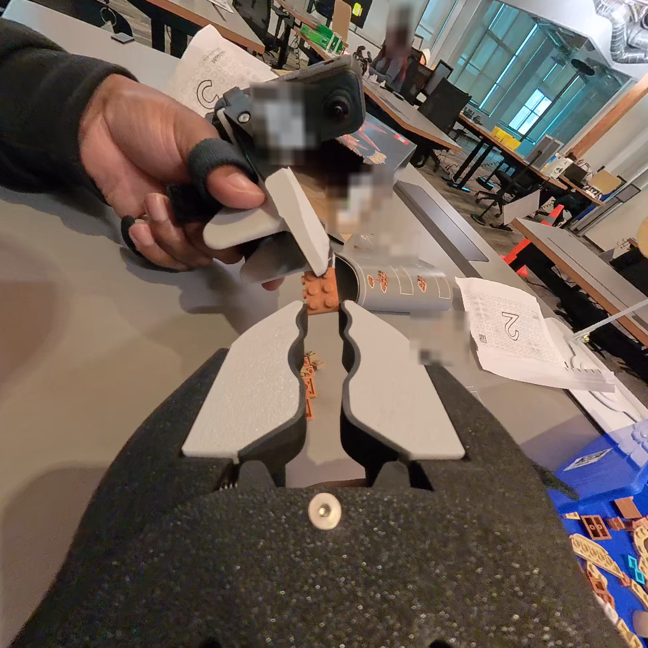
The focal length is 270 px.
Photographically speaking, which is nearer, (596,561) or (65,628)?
(65,628)

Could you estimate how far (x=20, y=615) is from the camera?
10.1 cm

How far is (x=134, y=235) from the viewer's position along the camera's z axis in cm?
17.7

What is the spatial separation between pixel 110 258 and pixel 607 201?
22.847 ft

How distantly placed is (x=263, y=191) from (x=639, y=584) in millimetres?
396

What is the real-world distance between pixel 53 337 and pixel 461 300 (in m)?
0.421

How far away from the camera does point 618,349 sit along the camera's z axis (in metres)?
1.438

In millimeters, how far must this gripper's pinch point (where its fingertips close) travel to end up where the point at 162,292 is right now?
137

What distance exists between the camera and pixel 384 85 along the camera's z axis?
2672 mm

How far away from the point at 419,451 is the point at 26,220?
0.290 metres

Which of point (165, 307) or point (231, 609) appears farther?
point (165, 307)

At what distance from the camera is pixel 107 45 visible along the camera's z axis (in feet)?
1.382

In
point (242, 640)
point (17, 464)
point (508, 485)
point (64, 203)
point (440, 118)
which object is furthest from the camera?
point (440, 118)

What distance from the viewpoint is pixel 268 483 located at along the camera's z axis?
5.7cm

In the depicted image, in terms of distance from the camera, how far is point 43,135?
0.169 meters

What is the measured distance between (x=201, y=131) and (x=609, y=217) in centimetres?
707.8

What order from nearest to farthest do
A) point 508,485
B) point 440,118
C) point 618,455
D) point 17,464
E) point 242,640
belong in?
point 242,640
point 508,485
point 17,464
point 618,455
point 440,118

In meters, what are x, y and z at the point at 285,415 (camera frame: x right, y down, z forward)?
(-0.010, 0.024, 0.072)

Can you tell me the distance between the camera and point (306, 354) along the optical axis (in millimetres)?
222

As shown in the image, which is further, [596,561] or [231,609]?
[596,561]

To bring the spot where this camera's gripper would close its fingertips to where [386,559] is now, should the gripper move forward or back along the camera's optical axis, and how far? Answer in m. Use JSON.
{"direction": "back", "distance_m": 0.100}

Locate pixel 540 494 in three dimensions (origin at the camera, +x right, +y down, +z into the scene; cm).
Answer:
(4.5, 3.6, 5.7)

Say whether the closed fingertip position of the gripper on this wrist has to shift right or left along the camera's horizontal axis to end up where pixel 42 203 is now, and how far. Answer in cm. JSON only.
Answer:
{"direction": "left", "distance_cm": 21.7}

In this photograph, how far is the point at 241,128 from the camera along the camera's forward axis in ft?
0.469

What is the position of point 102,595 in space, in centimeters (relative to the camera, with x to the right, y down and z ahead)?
(-3.3, 4.0, 4.0)

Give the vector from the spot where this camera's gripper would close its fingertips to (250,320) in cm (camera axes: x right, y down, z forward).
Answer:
(-5.9, 0.7, 7.7)
